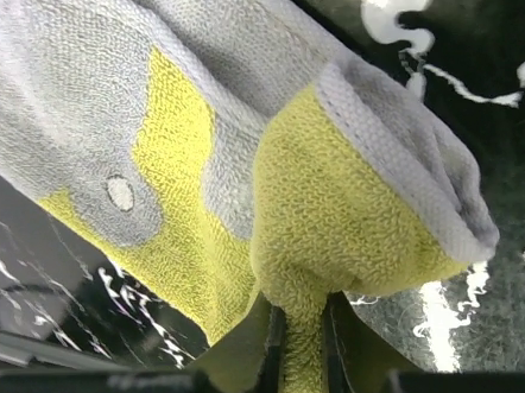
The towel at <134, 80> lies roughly 8.4 centimetres from the fingertips.
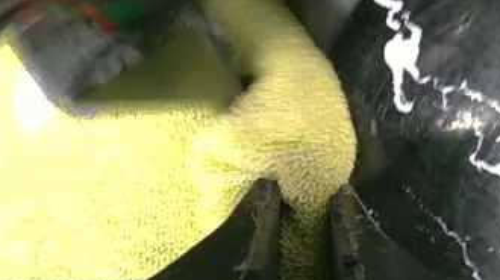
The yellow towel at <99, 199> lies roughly 6.4 centimetres from the fingertips.
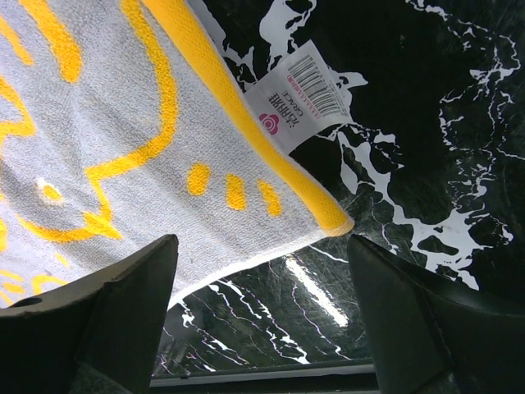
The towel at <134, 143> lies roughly 7.6 centimetres from the fingertips.
